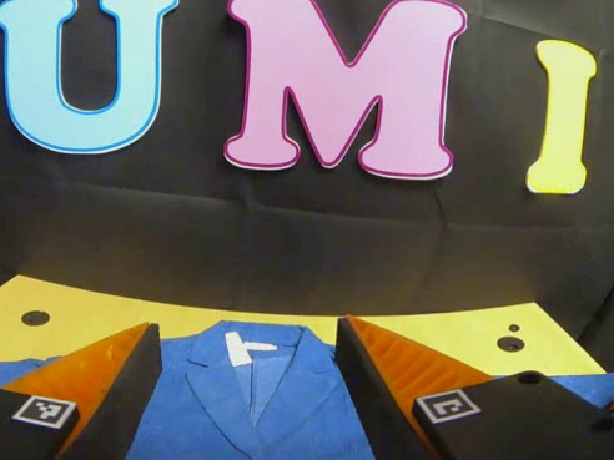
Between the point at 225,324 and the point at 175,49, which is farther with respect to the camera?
the point at 225,324

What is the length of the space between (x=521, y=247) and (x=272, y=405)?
541mm

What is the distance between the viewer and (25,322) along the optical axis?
1.937 ft

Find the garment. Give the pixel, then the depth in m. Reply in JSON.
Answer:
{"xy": [255, 456], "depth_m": 0.418}

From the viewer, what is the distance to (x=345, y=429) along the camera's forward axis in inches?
17.67

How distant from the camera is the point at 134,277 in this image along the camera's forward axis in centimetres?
72.5

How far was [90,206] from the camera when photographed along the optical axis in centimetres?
63.8

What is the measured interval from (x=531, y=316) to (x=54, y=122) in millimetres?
1035

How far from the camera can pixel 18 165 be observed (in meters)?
0.590

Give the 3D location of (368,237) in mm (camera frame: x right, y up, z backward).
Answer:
(107, -17, -684)

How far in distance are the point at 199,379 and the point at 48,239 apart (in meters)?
0.436

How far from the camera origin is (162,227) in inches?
26.16

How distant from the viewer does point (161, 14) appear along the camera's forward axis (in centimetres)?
49.4

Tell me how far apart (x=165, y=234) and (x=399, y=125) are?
447 millimetres

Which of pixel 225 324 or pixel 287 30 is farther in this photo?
pixel 225 324

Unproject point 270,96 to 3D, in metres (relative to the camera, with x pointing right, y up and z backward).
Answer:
(-0.052, 0.223, -0.557)

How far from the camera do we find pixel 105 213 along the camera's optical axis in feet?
2.121

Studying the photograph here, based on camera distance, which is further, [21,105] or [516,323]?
[516,323]
